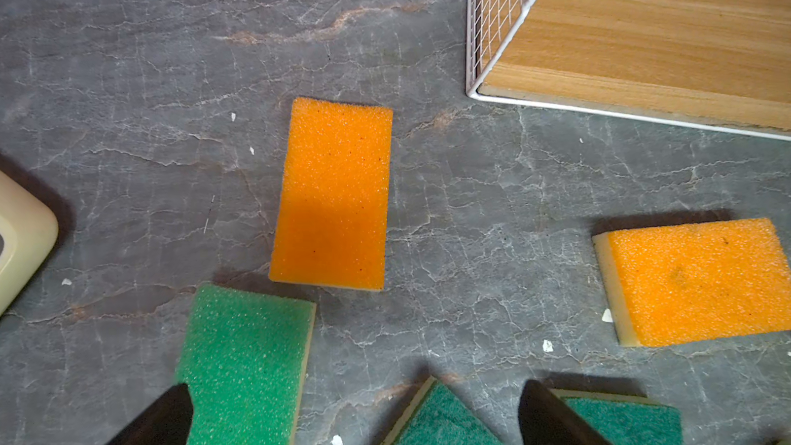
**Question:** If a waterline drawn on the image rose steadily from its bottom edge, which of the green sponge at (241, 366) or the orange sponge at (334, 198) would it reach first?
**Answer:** the green sponge

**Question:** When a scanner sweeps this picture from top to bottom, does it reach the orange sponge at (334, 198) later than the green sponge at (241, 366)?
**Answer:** no

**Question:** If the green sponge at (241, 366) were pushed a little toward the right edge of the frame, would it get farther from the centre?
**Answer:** no

